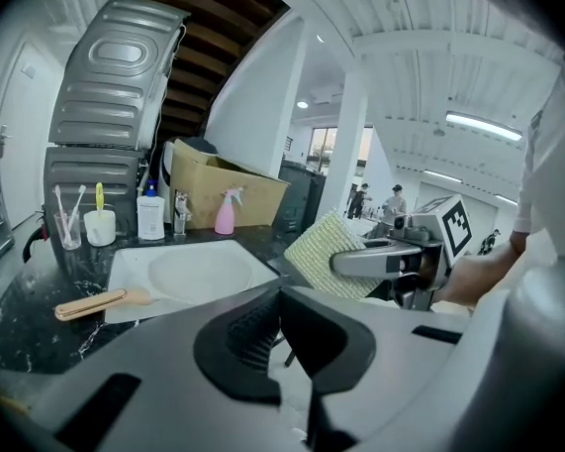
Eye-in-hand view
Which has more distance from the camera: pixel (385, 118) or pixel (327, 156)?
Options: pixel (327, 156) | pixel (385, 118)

pixel (327, 156)

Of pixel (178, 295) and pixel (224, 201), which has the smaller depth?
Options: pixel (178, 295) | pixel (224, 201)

pixel (178, 295)

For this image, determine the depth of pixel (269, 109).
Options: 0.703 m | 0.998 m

0.998 m

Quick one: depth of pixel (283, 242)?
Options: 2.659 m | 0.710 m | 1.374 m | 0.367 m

0.710 m

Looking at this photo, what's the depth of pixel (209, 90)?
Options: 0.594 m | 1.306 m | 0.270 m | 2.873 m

1.306 m

